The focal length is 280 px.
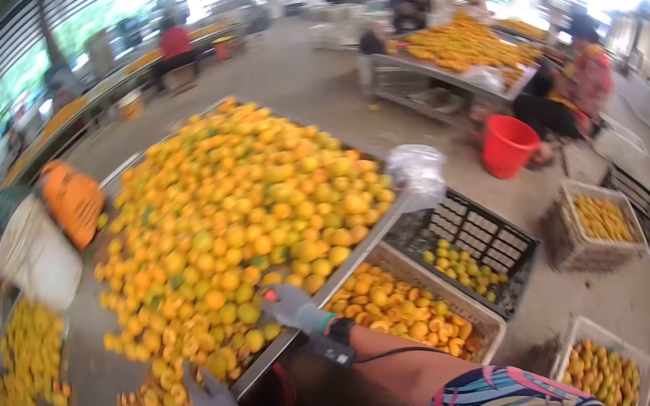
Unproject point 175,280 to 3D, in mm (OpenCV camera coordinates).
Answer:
(-364, 179, 573)

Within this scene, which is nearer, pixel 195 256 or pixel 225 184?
pixel 195 256

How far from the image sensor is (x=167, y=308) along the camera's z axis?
0.56 m

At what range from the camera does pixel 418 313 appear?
699 mm

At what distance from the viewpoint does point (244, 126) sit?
2.922ft

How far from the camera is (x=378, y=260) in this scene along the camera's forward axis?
86.7 cm

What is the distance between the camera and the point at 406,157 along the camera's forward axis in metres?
0.74

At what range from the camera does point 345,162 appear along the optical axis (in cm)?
73.7

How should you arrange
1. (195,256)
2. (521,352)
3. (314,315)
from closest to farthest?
(314,315) → (195,256) → (521,352)

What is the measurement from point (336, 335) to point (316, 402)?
1.035 feet

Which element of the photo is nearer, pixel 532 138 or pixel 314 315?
pixel 314 315

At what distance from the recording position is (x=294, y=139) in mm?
806

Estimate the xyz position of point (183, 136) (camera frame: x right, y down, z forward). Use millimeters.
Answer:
(-524, -242, 901)

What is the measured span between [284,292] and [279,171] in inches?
14.28

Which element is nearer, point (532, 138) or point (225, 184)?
point (225, 184)

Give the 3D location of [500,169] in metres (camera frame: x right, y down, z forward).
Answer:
(0.911, -0.187, 1.232)

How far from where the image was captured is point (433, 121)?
1665 mm

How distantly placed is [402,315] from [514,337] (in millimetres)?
545

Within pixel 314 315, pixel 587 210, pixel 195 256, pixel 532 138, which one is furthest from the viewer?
pixel 532 138

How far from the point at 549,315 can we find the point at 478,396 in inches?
39.90

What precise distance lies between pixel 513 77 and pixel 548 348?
1.56 meters

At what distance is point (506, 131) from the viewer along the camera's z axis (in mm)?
1136

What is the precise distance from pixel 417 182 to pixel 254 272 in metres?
0.47
